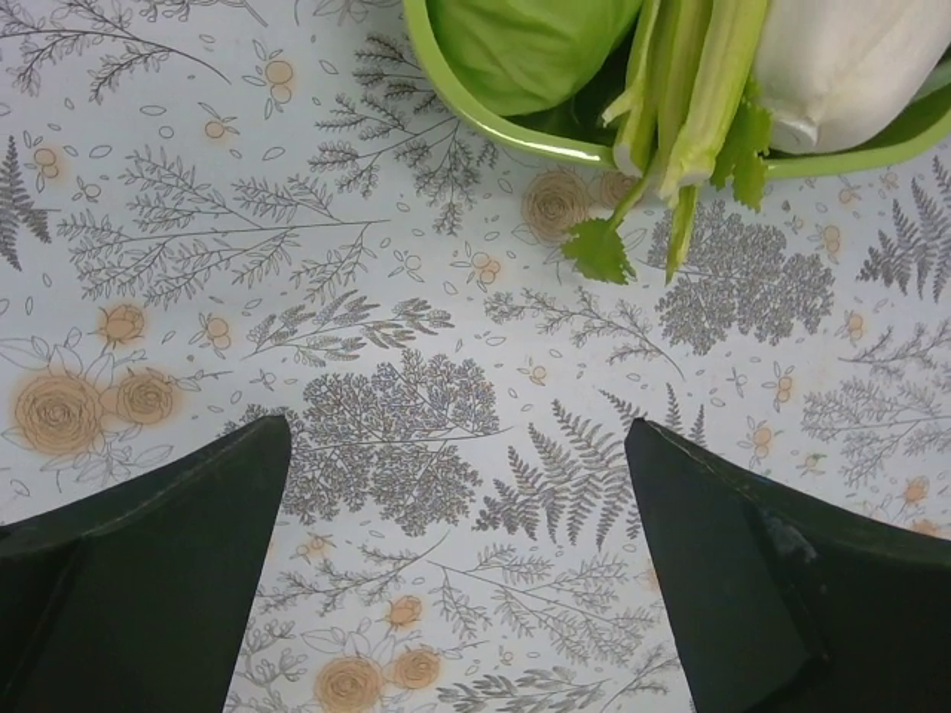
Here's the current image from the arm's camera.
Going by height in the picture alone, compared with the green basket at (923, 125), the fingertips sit lower.
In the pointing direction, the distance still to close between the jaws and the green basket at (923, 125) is 176 mm.
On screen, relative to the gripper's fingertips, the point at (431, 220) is higher.
